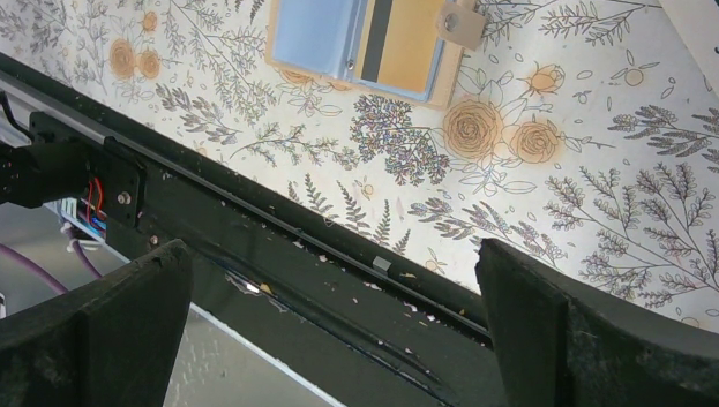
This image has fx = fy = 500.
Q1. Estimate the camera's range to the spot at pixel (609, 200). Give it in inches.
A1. about 12.1 in

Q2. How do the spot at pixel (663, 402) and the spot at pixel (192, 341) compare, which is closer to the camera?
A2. the spot at pixel (663, 402)

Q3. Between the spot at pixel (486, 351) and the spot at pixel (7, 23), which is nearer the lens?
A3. the spot at pixel (486, 351)

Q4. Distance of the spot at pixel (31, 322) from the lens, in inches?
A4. about 3.3 in

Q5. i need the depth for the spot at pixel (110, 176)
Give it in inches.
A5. about 20.3 in

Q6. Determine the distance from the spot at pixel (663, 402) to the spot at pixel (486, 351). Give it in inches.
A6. about 12.3 in

